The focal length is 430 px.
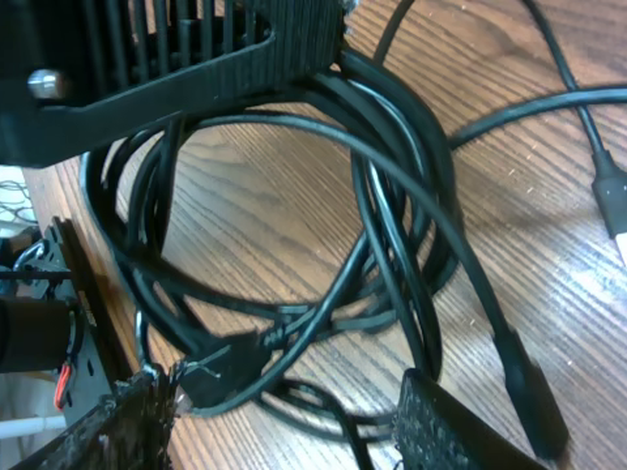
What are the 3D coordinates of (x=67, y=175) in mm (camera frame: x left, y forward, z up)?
(307, 510, 74)

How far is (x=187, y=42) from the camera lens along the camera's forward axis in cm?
8.9

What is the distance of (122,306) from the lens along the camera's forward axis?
0.388m

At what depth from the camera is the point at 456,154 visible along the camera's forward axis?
234 millimetres

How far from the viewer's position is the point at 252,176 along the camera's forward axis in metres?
0.320

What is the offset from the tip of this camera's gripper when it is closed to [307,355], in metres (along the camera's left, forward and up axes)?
(-0.001, 0.169, -0.041)

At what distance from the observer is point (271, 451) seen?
0.266 m

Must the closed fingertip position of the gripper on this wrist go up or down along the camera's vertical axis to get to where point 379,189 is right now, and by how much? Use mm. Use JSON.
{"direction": "up", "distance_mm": 46}

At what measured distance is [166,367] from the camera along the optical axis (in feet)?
1.081

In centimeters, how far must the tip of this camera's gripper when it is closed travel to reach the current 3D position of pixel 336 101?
6.9

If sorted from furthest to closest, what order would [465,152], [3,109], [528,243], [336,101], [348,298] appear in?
[465,152], [528,243], [348,298], [336,101], [3,109]

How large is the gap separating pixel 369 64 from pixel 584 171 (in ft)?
0.491

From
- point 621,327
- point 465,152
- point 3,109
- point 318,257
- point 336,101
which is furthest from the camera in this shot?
point 318,257

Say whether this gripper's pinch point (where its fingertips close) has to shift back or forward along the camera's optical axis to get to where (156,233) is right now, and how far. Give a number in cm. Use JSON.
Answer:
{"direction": "forward", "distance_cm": 4.0}

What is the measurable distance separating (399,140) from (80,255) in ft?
1.413

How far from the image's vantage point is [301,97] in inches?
4.05

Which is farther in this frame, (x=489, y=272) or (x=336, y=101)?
(x=489, y=272)

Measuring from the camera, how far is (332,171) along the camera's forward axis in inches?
10.99

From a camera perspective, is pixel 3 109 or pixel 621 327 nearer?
pixel 3 109

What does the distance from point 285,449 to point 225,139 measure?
23.5 cm

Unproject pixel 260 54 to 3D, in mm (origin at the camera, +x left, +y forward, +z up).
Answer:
(12, 91, 39)

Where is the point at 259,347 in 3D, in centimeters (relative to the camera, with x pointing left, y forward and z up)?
(1.6, 12.7, -3.4)

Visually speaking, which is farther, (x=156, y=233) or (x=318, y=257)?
(x=318, y=257)

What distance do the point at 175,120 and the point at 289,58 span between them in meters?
0.030

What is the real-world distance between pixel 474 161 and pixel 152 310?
0.579 feet

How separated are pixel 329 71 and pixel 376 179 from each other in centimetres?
2.9

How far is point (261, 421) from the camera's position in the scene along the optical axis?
274 mm
